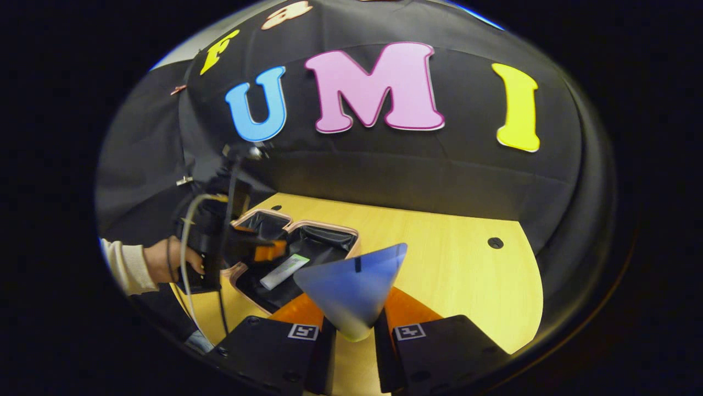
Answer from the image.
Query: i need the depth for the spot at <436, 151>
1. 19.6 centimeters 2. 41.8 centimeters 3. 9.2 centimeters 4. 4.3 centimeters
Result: 2
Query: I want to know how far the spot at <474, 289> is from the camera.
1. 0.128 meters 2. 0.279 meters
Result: 2
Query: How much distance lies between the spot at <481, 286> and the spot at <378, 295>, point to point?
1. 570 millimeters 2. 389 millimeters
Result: 2
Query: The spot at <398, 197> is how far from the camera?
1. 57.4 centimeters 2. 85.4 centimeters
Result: 1
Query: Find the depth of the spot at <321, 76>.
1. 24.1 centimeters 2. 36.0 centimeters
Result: 2
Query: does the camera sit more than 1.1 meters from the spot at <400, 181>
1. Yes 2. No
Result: 2
